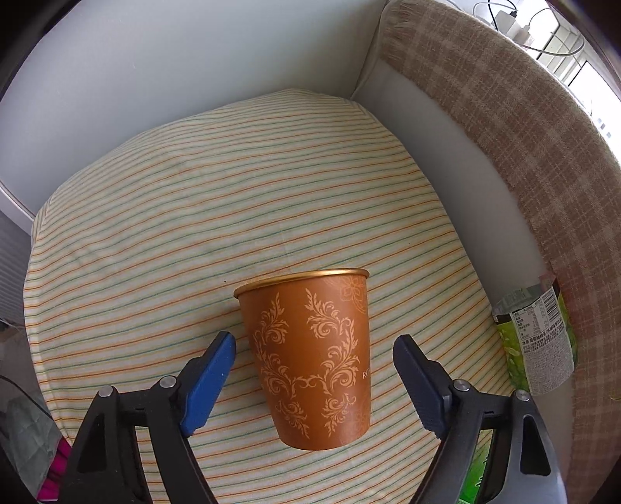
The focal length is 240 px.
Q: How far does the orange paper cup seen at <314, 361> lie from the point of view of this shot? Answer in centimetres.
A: 9.5 centimetres.
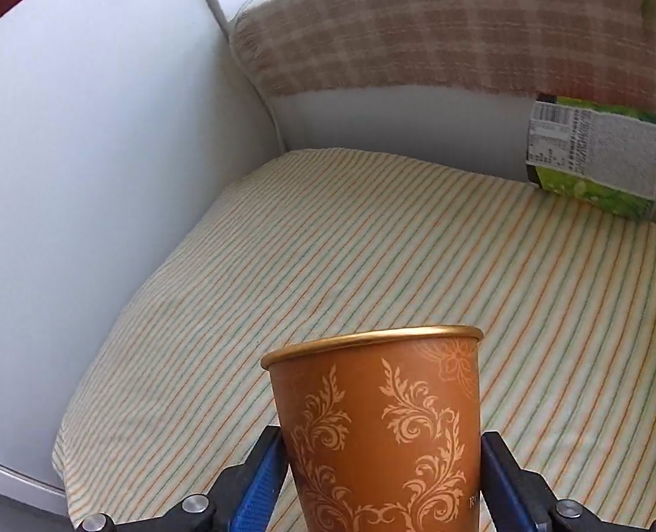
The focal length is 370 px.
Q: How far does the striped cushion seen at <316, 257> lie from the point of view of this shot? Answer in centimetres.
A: 29.7 centimetres.
